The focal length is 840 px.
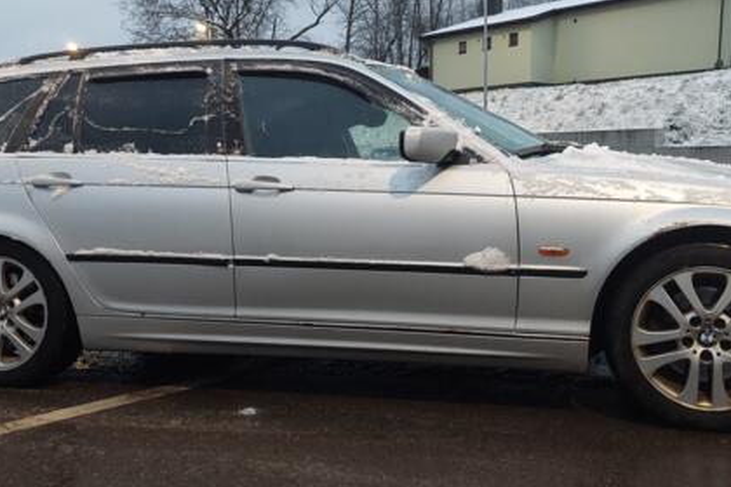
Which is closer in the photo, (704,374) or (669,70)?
(704,374)

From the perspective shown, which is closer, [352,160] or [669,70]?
[352,160]

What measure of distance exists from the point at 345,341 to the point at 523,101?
34578 millimetres

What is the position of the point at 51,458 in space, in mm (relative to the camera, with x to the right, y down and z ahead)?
(-1255, 858, 3384)

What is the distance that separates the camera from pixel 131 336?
4.21 m

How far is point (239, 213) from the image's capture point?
12.9 feet

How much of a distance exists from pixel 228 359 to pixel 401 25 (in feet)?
147

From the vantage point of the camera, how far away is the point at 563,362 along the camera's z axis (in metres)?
3.69

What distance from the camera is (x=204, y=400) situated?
415 centimetres

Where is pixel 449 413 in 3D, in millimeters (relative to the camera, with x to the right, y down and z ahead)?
(388, 780, 3900)

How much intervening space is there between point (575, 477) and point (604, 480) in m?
0.11

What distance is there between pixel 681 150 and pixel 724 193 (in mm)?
25554

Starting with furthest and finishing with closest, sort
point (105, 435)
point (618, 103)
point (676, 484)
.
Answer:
point (618, 103), point (105, 435), point (676, 484)

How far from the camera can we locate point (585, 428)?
367 centimetres

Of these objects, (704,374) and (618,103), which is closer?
(704,374)

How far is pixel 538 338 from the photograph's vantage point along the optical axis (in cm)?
367

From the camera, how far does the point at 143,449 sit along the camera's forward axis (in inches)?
137

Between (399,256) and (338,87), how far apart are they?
36.0 inches

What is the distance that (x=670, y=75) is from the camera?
3466cm

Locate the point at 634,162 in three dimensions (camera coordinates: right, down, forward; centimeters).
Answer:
(121, -37, 381)

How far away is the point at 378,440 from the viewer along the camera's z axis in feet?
11.7

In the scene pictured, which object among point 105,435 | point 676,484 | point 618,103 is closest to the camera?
point 676,484

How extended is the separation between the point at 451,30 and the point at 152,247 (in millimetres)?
41555
